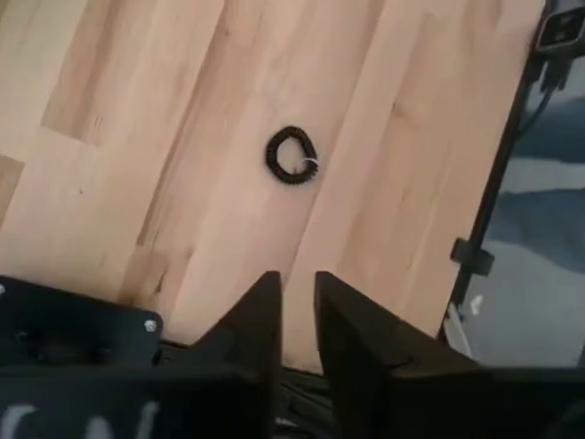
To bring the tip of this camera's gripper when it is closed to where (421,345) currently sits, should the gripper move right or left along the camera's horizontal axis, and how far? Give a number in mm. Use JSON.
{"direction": "right", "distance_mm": 19}

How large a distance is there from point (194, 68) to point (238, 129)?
6.0 cm

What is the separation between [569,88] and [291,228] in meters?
0.372

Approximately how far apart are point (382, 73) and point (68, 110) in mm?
283

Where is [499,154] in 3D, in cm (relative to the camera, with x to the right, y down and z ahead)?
(23.7, -7.5, 47.1)

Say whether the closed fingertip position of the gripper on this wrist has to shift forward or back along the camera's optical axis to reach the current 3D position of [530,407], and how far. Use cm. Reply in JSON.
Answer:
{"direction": "back", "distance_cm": 7.4}

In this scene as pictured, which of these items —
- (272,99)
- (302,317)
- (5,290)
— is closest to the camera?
(5,290)

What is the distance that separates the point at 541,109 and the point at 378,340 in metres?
0.496

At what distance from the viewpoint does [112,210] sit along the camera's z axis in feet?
0.984

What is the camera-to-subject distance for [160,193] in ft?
1.030

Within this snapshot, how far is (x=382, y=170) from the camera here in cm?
40.4

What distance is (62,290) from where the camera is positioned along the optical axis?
0.272 m

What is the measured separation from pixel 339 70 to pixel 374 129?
67 mm

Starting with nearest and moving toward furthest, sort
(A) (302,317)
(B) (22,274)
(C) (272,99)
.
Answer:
1. (B) (22,274)
2. (C) (272,99)
3. (A) (302,317)

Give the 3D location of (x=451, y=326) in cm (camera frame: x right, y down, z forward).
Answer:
(17.5, 11.8, 44.8)

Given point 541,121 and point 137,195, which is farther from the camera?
point 541,121

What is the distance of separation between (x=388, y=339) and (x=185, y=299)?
0.287 meters

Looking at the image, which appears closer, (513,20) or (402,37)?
(402,37)

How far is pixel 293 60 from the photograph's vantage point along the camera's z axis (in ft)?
1.156

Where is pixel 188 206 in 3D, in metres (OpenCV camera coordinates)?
(-0.087, -0.011, 0.325)

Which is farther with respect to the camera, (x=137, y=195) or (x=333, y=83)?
(x=333, y=83)

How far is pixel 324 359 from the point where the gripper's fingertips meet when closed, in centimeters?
2.1

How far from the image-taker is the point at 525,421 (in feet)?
0.120

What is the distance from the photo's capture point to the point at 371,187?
0.400 meters

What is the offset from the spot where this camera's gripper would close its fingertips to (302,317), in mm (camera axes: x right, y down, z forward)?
(7, 74, 271)

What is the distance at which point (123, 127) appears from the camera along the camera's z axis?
0.298 m

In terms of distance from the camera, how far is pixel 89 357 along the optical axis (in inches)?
10.37
